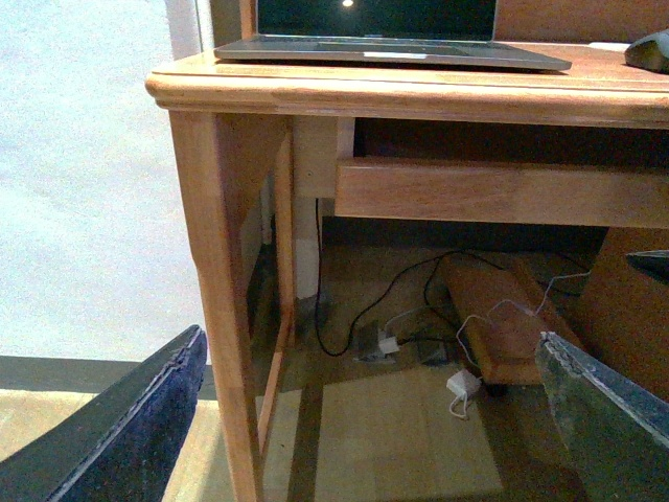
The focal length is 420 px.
How far away from the viewer does point column 573, row 322 sit? Give it in cm. A rough figure will do. Somewhere near 117 cm.
Depth check: is point column 643, row 203 in front of point column 129, row 384 from the camera's point of view? Answer yes or no. no
Based on this photo, what's the distance between point column 295, row 256 and point column 191, row 349? Give it in cm. A rough figure will do. Straight line: 89 cm.
Is it point column 191, row 349 or point column 160, row 23 that's farther from the camera? Looks like point column 160, row 23.
